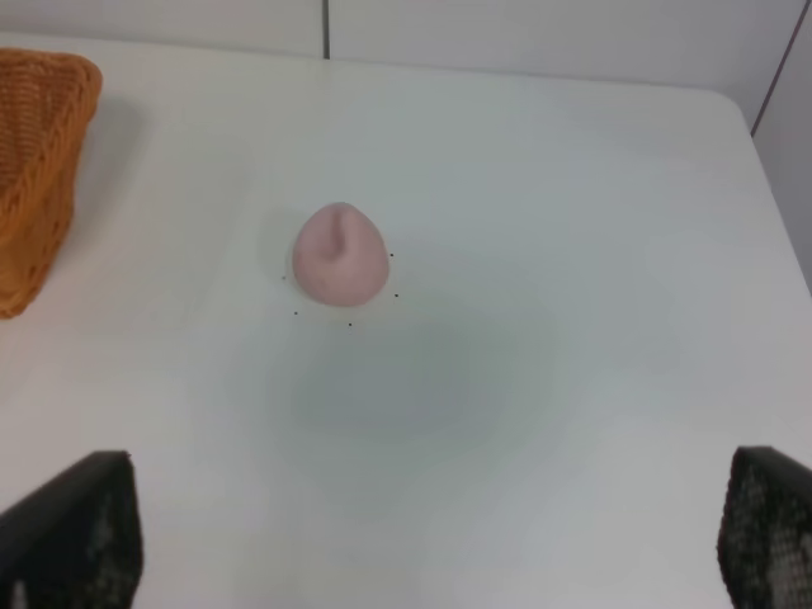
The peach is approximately 6.6cm in width.
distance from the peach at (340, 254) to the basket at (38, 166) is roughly 18.1cm
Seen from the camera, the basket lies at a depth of 44.9cm.
